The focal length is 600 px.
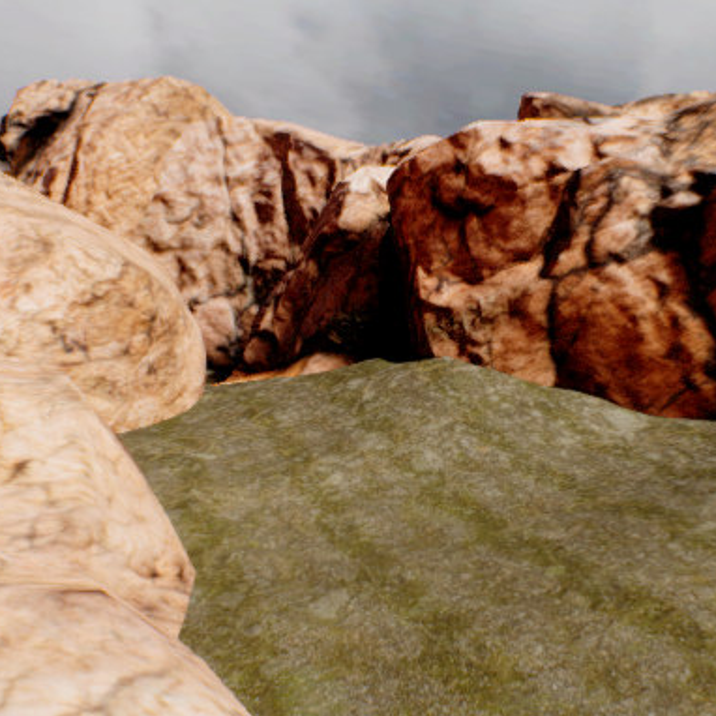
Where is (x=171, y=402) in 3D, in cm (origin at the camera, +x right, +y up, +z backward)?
(-728, -183, -2529)

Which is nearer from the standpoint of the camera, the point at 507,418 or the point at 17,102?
the point at 507,418

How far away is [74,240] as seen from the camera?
22823 millimetres

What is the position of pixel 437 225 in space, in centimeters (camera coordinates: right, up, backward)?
(389, 617, -2823)

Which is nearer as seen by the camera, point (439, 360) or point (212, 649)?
point (212, 649)

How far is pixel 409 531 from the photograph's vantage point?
1466 cm

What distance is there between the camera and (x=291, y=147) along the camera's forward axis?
2066 inches

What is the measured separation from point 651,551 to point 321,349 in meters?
22.2

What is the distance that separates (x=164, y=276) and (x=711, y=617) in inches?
1027

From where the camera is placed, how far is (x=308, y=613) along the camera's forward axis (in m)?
11.6

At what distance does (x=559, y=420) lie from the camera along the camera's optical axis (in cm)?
2064

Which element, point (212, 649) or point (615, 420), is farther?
point (615, 420)

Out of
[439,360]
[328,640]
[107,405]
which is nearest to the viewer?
[328,640]

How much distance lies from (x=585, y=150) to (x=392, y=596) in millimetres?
21342

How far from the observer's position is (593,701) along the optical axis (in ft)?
27.0

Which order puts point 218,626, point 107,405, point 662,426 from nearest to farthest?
point 218,626, point 662,426, point 107,405

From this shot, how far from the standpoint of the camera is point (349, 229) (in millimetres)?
35333

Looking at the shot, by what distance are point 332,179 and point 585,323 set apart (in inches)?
1264

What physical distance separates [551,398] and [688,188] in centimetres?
935

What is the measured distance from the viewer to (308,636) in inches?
431

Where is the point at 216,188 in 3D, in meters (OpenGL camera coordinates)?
(-12.32, 15.22, -57.41)

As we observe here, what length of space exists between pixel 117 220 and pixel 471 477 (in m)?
50.7

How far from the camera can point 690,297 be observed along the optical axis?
20.5 meters
